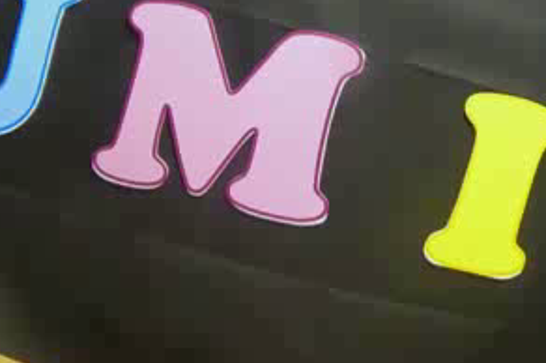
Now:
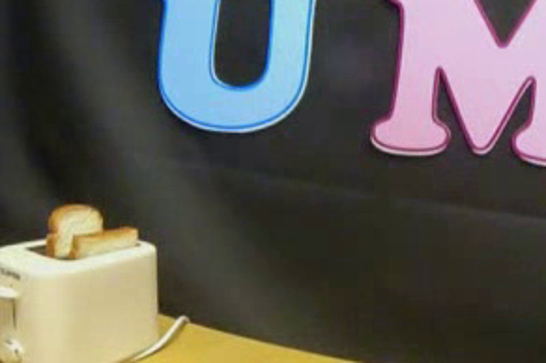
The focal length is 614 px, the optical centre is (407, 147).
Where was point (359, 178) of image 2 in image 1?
[83, 200]
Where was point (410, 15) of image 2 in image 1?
[148, 46]
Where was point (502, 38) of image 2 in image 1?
[233, 84]
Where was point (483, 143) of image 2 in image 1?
[198, 185]
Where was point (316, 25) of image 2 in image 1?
[59, 41]
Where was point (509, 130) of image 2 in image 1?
[225, 176]
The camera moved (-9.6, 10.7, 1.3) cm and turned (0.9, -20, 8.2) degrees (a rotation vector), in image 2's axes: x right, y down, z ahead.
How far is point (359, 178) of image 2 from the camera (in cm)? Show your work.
Same point in image 1: (83, 200)
Lens distortion: too large to triangulate
Depth ≈ 91.2 cm
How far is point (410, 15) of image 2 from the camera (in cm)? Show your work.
Same point in image 1: (148, 46)
Lens distortion: too large to triangulate
Depth ≈ 90.2 cm
